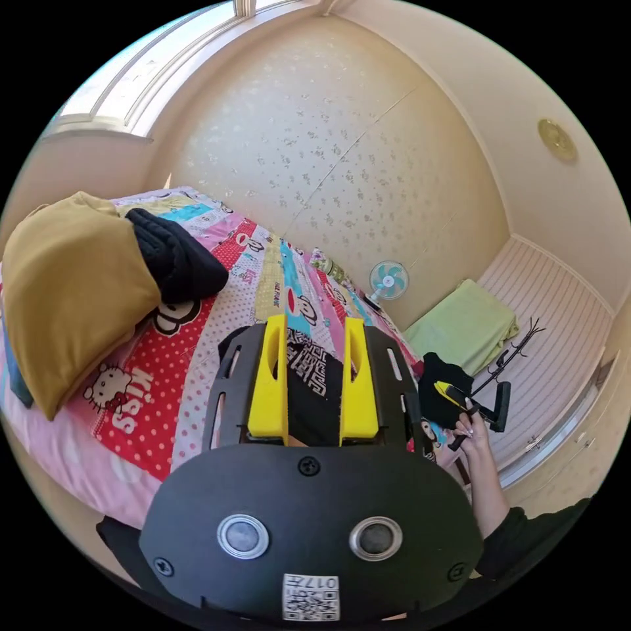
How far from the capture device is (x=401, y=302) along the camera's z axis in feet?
7.098

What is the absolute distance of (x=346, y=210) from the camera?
1409mm

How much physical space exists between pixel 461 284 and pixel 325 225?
2.082 metres

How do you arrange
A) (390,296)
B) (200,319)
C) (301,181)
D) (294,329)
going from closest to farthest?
(200,319)
(294,329)
(301,181)
(390,296)

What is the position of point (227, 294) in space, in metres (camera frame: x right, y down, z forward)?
(-0.272, -0.083, 0.514)

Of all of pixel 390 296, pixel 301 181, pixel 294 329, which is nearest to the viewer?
pixel 294 329

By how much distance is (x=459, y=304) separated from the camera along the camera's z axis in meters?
2.041

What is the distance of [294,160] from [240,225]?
0.661 metres

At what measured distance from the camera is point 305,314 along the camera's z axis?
0.753 m

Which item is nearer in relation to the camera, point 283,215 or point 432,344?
point 283,215

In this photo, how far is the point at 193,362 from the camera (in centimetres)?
29.5

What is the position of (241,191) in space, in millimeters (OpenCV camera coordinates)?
(-603, -1023, 1164)

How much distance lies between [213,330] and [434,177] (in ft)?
7.058

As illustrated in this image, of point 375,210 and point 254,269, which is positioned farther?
point 375,210

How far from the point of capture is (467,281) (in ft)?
6.833

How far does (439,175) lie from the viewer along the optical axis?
1233 mm

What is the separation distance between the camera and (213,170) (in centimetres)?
99.0

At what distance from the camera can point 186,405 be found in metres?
0.228

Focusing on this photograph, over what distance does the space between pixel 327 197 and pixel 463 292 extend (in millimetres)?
2147

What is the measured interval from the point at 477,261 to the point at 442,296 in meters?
0.774

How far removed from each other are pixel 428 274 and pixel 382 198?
1088 millimetres

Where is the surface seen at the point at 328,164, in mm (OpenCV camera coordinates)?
(75, -1229, 1134)

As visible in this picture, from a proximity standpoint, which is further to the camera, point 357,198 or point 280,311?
point 357,198
